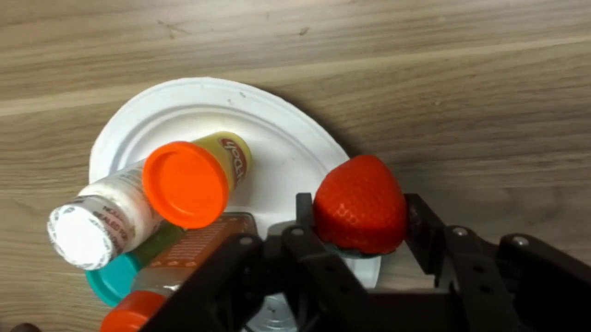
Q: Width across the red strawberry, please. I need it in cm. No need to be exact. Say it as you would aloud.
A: four centimetres
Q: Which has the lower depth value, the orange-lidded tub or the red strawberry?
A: the red strawberry
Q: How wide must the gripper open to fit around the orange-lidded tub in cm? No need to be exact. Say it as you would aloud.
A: six centimetres
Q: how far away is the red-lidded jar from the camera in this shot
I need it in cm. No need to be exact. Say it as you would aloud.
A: twenty-one centimetres
